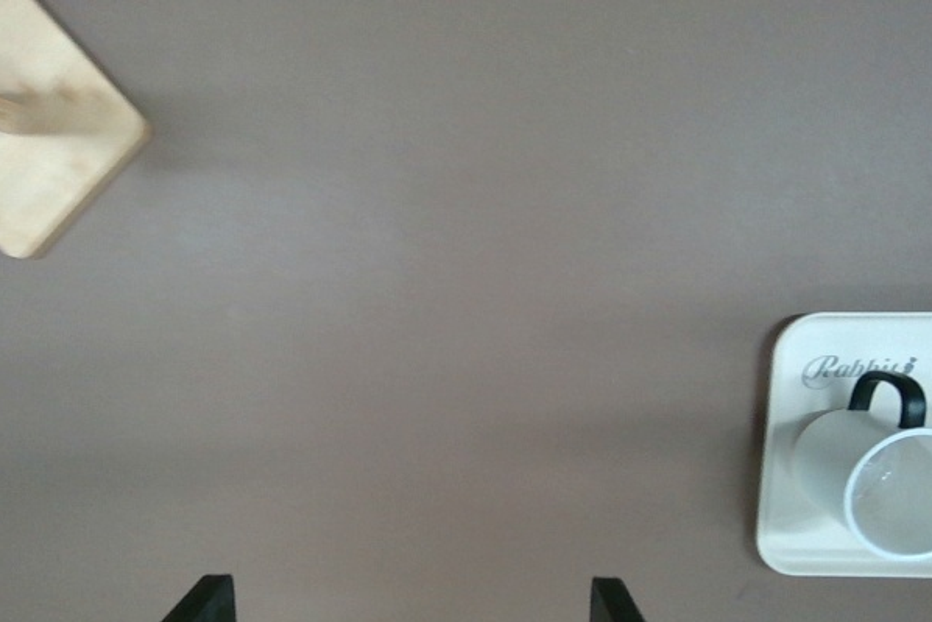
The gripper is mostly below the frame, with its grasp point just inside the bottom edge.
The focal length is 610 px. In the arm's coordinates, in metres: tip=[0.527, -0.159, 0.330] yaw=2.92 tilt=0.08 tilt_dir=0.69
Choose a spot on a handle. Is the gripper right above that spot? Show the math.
Handle: at (910, 393)
Spot straight below the gripper: (458, 393)
Error right in the picture ≈ 0.315 m
Error up in the picture ≈ 0.008 m
Picture right, in the arm's axes = (cos(yaw), sin(yaw)) = (cos(2.92), sin(2.92)) = (-0.976, 0.220)
Picture up, in the arm's axes = (-sin(yaw), cos(yaw)) = (-0.220, -0.976)
Move = error right × picture right + error up × picture up = 0.315 × (-0.976, 0.220) + 0.008 × (-0.220, -0.976) = (-0.309, 0.061) m
Goal = tip + move = (0.527, -0.159) + (-0.309, 0.061) = (0.218, -0.098) m
Length of the move = √((-0.309)² + 0.061²) = 0.315 m
Lined up (within 0.02 m)? 0.315 ≥ 0.02, so no
